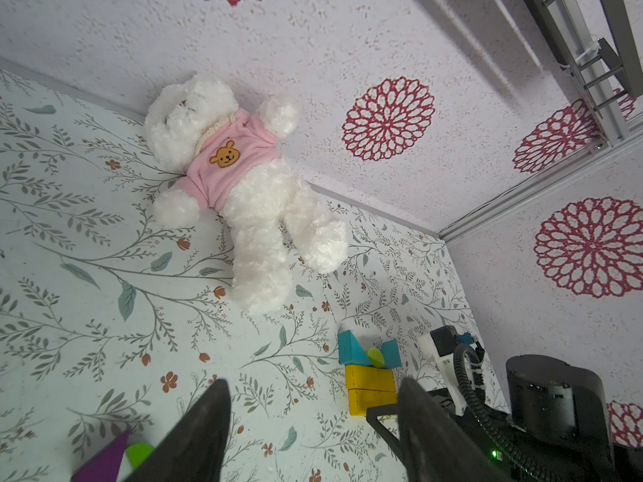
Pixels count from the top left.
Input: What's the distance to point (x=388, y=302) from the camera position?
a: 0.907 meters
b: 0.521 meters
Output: b
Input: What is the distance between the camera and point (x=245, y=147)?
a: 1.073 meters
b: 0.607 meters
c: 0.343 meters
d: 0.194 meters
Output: c
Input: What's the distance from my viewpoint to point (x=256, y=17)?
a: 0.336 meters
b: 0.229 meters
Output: a
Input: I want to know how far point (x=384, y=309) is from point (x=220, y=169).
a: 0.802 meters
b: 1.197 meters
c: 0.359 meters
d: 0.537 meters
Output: c
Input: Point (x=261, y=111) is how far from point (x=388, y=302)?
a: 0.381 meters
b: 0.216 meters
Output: a
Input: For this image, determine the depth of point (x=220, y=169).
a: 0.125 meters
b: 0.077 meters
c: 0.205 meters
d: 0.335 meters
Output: d
